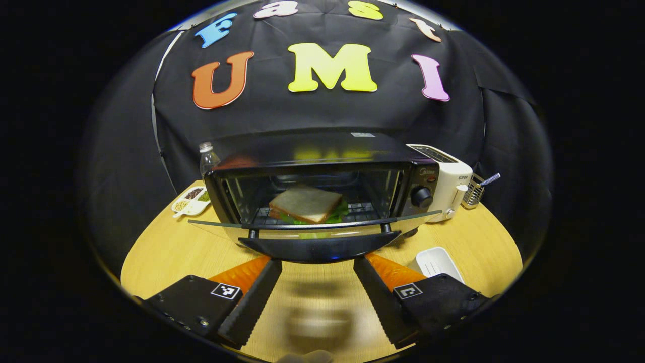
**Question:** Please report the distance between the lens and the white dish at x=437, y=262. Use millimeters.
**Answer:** 182 millimeters

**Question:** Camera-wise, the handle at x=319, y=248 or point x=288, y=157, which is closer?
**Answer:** the handle at x=319, y=248

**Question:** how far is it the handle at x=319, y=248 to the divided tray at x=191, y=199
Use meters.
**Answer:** 0.477 meters

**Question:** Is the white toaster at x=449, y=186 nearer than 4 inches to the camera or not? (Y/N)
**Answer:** N

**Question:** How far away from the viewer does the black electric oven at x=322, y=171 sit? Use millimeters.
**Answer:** 172 millimeters

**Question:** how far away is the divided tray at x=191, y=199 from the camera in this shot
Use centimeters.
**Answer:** 37.6 centimeters

